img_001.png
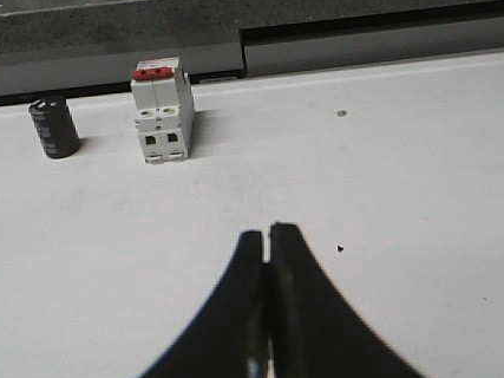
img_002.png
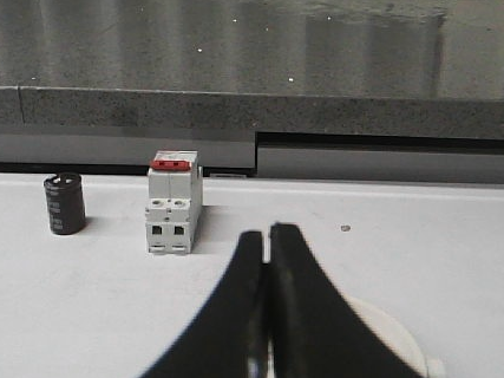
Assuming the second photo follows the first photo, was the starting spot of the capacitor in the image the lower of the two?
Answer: No.
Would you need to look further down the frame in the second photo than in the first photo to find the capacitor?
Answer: Yes.
